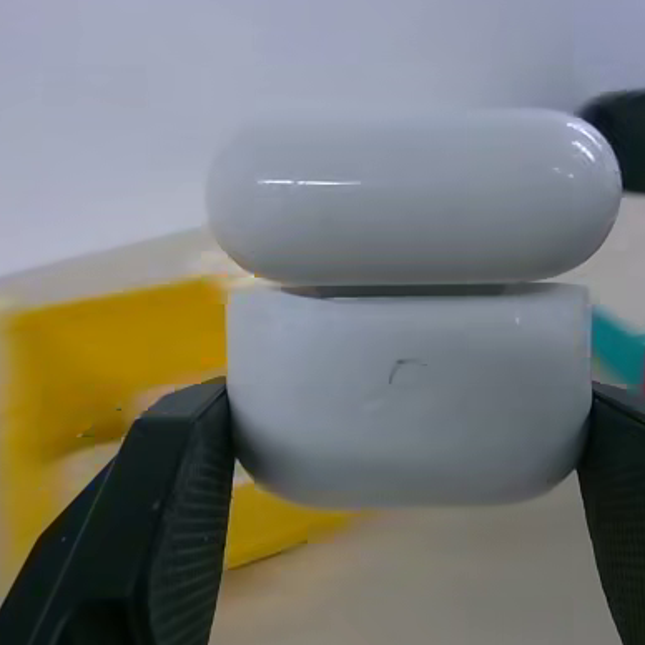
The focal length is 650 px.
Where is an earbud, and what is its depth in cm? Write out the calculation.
Pixel: (406, 369)
Edge pixels: (411, 117), (423, 504)
Span in pixels = √((423 − 411)² + (504 − 117)²) = 387 px
True span ≈ 5.0 cm
Distance = focal length × true span ÷ span in pixels = 650 × 5.0 ÷ 387 = 8.4 cm
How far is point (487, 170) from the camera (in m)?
0.08
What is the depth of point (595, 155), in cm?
7.8
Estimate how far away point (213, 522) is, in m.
0.08
